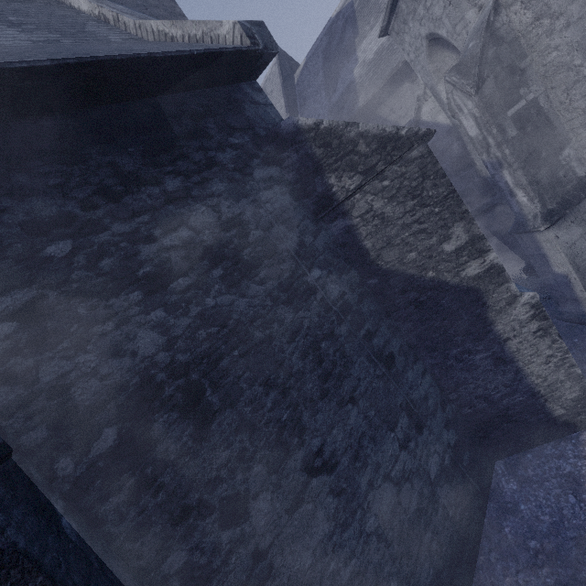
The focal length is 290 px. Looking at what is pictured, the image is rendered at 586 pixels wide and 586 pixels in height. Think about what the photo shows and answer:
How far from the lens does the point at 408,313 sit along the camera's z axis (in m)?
4.26

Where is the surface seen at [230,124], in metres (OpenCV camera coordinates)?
(-0.79, -2.10, 3.67)

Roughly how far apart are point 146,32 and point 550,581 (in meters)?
8.73

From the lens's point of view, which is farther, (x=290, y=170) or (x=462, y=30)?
(x=462, y=30)

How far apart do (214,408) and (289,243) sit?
2.06 metres

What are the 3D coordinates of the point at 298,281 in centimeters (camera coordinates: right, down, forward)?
(6, -14, 354)

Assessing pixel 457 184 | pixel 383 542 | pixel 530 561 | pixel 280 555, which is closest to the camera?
pixel 280 555

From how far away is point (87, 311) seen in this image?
2285mm

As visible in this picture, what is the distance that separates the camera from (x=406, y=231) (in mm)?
3916

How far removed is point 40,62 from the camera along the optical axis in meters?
2.12

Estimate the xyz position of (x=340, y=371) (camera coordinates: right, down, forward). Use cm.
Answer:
(56, 94, 350)

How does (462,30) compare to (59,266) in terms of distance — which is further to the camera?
(462,30)

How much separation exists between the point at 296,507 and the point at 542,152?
260 inches

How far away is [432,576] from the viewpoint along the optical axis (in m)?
3.38

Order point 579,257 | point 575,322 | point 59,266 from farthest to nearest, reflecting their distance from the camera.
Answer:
point 575,322, point 579,257, point 59,266

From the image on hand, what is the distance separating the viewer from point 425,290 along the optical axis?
4.12 m

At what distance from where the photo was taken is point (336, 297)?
3824 millimetres

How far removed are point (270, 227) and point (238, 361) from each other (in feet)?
5.37

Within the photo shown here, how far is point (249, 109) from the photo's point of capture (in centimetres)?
394

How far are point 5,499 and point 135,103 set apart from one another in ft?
11.1

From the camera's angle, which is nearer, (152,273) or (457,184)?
(152,273)

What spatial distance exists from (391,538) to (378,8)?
15.4 m

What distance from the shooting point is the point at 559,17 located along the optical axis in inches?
176
